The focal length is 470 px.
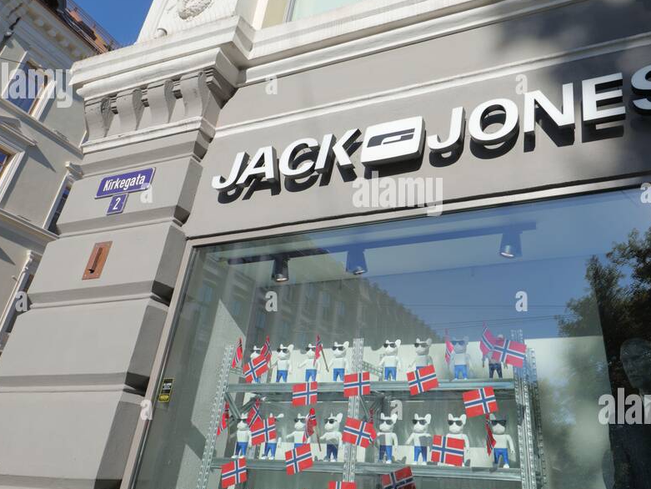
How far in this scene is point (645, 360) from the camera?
7.79 ft

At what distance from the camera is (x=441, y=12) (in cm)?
365

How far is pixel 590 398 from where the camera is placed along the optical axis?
254cm

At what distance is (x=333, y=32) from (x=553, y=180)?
240 centimetres

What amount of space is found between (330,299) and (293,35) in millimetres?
2408

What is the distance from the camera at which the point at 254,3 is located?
4881mm

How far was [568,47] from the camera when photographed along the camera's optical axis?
3044 millimetres

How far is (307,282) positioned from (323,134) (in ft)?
3.81

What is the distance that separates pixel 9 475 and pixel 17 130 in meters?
17.8

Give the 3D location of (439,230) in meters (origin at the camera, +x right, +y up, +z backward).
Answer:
(0.79, 0.10, -3.15)

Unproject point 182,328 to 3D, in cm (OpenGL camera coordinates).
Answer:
(-101, -61, -372)

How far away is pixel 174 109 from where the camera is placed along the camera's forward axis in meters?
4.45

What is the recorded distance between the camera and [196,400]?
360cm

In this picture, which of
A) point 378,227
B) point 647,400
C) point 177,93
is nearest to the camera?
point 647,400

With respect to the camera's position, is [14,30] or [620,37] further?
[14,30]

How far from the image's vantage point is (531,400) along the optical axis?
2.75 metres

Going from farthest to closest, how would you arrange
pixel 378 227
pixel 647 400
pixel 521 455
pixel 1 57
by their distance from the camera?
pixel 1 57 → pixel 378 227 → pixel 521 455 → pixel 647 400

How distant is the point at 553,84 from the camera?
298cm

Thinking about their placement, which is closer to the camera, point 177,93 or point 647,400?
point 647,400

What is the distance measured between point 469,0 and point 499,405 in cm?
299

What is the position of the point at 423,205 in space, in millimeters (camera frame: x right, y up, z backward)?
(675, 262, -3115)

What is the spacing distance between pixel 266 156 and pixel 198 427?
2.04 meters

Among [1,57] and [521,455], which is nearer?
[521,455]
